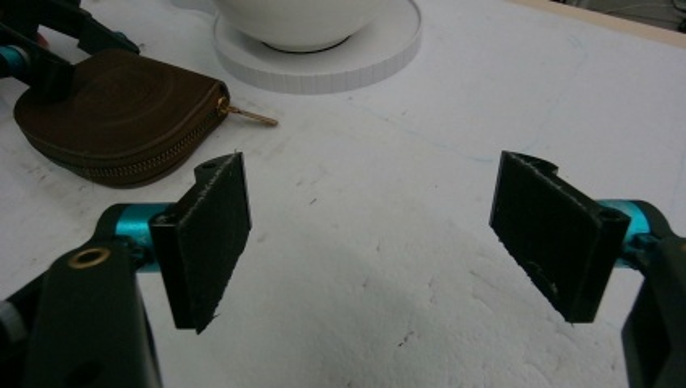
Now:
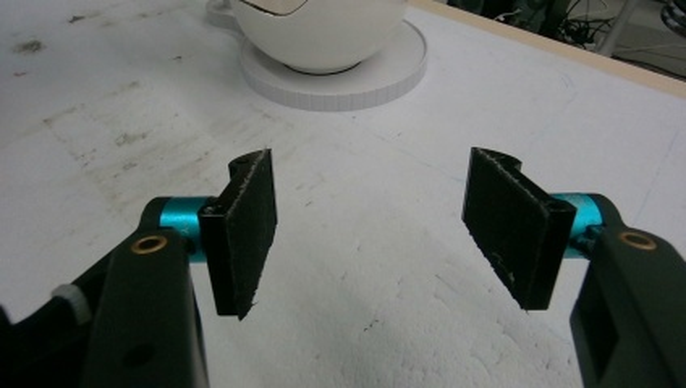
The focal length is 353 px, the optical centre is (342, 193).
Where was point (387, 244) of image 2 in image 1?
[410, 241]
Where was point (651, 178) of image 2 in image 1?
[683, 140]
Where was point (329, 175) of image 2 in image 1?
[331, 166]
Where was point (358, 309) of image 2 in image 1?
[388, 321]
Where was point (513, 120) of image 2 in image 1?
[525, 88]
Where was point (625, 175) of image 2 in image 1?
[655, 139]
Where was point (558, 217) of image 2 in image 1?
on the gripper
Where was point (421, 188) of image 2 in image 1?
[437, 172]
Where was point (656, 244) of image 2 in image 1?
on the gripper
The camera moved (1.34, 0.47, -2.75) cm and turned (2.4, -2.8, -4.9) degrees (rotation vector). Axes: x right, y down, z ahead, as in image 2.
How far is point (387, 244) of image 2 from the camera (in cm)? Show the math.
Same point in image 1: (410, 241)
Lens distortion: small
Corrected for the turn = (410, 241) rotated by (-2.4, 2.8, 4.9) degrees = (424, 263)
Disparity in x = 424 − 387 = 37 px
Pixels from centre = 424 − 342 = 82 px
Depth = (focal length × move right − pixels from centre × move ahead) / disparity = (353 × 1.34 − 82 × (-2.75)) / 37 = (473.02 − (-225.5)) / 37 = 698.52 / 37 = 18.9 cm
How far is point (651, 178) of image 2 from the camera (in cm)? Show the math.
Same point in image 1: (683, 140)
Lens distortion: small
Corrected for the turn = (683, 140) rotated by (-2.4, 2.8, 4.9) degrees = (719, 184)
Disparity in x = 719 − 651 = 68 px
Pixels from centre = 719 − 342 = 377 px
Depth = (focal length × move right − pixels from centre × move ahead) / disparity = (353 × 1.34 − 377 × (-2.75)) / 68 = (473.02 − (-1036.75)) / 68 = 1509.77 / 68 = 22.2 cm
